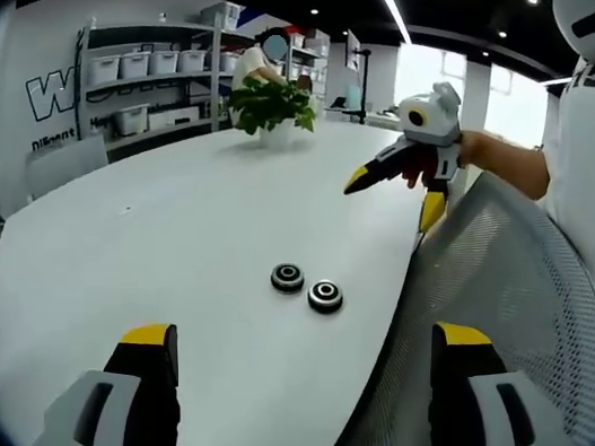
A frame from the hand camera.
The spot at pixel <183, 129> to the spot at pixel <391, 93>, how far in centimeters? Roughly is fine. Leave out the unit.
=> 458
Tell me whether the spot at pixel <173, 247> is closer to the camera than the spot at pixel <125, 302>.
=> No
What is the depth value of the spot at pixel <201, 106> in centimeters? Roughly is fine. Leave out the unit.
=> 259
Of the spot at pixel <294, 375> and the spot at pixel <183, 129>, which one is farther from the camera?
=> spot at pixel <183, 129>
